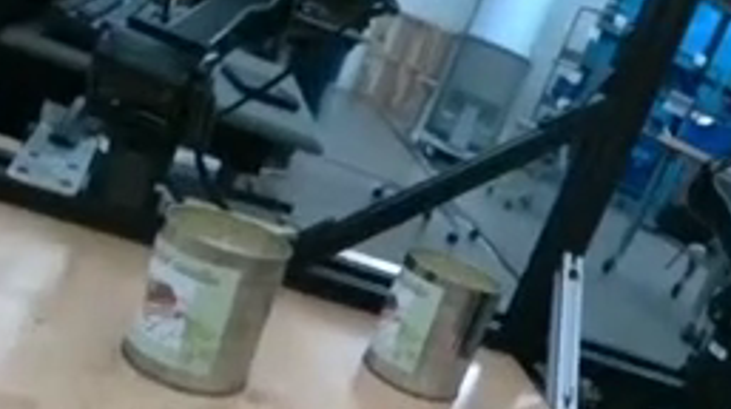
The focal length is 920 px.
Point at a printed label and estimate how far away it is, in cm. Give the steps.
Pixel: (189, 302)
Endpoints: (171, 366), (198, 262)
Size in the image = √((198 - 171)² + (366 - 262)²) = 107 px
True size ≈ 6.2 cm
Depth = focal length × true size / size in the image = 920 × 6.2 / 107 = 53.3 cm
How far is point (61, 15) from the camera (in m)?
1.007
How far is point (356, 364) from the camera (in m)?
0.671
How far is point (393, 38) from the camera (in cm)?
476.5
